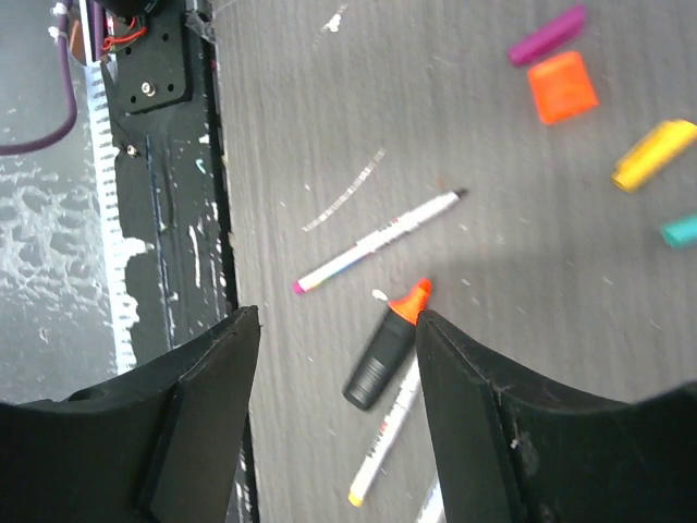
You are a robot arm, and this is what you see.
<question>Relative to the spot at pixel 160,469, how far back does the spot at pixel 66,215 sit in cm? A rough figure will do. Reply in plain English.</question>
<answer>Depth-wise, the spot at pixel 66,215 exceeds the spot at pixel 160,469 by 33 centimeters.</answer>
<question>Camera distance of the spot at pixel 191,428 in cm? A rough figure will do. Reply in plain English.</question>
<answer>The spot at pixel 191,428 has a depth from the camera of 8 centimeters.</answer>
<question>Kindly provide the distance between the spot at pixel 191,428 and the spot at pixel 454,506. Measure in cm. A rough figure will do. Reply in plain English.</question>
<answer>Measured point to point, the spot at pixel 191,428 and the spot at pixel 454,506 are 6 centimeters apart.</answer>
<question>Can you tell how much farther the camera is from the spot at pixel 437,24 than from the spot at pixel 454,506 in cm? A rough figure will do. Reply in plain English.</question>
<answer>Compared with the spot at pixel 454,506, the spot at pixel 437,24 is farther from the lens by 17 centimeters.</answer>
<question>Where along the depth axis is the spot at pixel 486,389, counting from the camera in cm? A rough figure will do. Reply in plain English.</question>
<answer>From the viewpoint of this photo, the spot at pixel 486,389 is 8 centimeters away.</answer>
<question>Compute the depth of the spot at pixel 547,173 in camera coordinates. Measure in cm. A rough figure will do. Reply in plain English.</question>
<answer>The distance from the camera to the spot at pixel 547,173 is 25 centimeters.</answer>
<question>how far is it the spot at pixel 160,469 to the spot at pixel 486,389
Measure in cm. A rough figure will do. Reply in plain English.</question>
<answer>Measured point to point, the spot at pixel 160,469 and the spot at pixel 486,389 are 6 centimeters apart.</answer>
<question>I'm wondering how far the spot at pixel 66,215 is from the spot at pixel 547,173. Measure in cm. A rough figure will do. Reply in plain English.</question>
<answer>distance from the spot at pixel 547,173 to the spot at pixel 66,215 is roughly 41 centimeters</answer>
